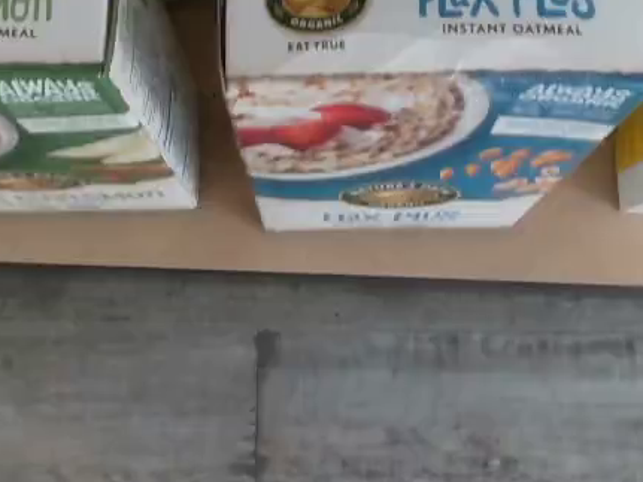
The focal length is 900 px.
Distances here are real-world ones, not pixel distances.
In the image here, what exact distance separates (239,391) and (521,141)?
0.898 ft

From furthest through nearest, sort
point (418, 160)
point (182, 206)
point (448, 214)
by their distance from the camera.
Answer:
1. point (182, 206)
2. point (448, 214)
3. point (418, 160)

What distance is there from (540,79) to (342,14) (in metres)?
0.060

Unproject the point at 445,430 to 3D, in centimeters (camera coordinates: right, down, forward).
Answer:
(7.2, 11.0, 52.5)

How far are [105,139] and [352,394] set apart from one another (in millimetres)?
262

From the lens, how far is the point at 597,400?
528 mm

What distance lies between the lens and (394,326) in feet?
1.752

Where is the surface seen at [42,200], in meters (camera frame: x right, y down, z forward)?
(-0.131, -0.019, 0.418)

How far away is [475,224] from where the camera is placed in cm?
44.2

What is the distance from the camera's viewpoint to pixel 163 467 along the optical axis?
1.717ft

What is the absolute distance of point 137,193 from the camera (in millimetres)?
406

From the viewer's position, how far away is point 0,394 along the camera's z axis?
0.530 m

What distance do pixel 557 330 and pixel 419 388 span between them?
8.8 centimetres

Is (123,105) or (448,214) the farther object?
(448,214)

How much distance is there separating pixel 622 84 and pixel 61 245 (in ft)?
0.983

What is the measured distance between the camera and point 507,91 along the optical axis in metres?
0.271

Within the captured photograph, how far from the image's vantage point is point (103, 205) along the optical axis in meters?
0.432

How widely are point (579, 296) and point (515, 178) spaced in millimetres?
204

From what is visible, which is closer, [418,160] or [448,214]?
[418,160]

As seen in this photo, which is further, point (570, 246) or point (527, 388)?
point (527, 388)

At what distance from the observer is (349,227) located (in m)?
0.437

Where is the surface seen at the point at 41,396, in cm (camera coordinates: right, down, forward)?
(-16.6, 9.2, 53.0)

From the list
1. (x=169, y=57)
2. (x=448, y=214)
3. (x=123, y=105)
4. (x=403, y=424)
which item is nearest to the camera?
(x=123, y=105)
